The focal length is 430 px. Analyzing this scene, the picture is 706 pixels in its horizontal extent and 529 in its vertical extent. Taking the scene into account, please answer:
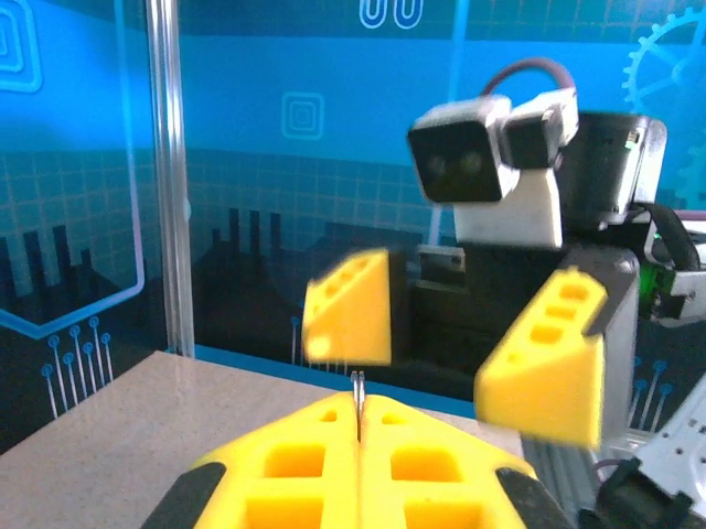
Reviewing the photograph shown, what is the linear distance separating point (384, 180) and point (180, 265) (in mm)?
443

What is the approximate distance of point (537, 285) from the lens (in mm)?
184

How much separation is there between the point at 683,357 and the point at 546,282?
668 millimetres

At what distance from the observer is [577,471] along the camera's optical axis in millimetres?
628

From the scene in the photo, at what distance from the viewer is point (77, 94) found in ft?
2.04

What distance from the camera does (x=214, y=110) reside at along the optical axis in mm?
769

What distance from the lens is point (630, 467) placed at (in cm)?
42.3

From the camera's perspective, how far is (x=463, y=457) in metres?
0.07

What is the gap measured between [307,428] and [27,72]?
689 mm

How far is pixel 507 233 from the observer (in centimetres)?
18.8

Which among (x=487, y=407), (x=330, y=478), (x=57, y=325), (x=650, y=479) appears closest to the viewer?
(x=330, y=478)

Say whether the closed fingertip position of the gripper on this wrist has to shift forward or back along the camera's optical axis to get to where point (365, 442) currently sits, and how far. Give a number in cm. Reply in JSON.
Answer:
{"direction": "back", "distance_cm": 2.3}

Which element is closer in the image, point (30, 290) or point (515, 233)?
point (515, 233)

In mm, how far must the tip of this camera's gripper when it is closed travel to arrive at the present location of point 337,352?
94

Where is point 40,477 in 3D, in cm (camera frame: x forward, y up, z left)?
(55.1, -27.7, 40.5)

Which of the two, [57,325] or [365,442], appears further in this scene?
[57,325]

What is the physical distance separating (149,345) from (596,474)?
806 mm

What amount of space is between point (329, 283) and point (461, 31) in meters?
0.58

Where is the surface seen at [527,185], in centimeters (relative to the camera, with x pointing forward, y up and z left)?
(17.6, 3.2, -7.2)

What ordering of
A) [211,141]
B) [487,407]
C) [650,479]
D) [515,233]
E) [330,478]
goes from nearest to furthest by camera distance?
[330,478] < [487,407] < [515,233] < [650,479] < [211,141]

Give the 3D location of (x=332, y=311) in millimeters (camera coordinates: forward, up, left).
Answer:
(184, -20, 9)

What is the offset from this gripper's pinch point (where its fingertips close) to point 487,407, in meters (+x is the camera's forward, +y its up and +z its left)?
(0.026, -0.006, -0.036)

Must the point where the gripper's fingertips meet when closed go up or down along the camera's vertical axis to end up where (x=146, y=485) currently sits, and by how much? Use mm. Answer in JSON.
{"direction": "down", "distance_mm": 252}

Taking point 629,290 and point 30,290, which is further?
point 30,290

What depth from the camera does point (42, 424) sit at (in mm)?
641

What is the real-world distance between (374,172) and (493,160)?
0.57 metres

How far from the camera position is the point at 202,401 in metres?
0.73
